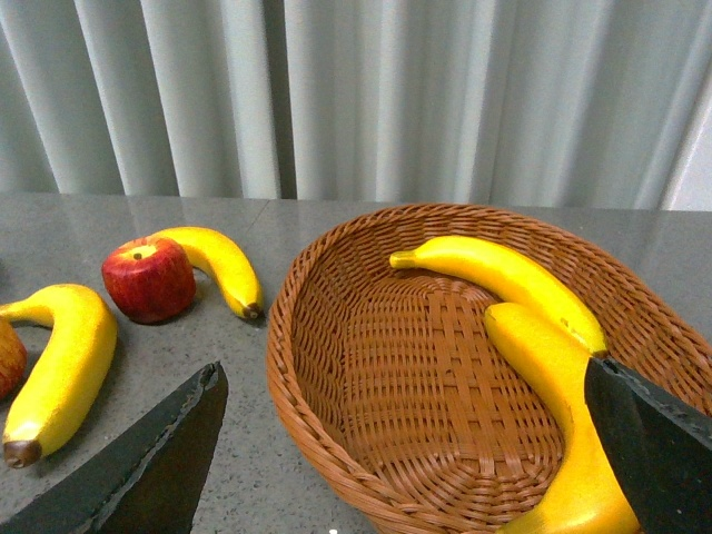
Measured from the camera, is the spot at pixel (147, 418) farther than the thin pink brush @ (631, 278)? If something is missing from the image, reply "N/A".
N/A
Is there a long yellow banana in view?
Yes
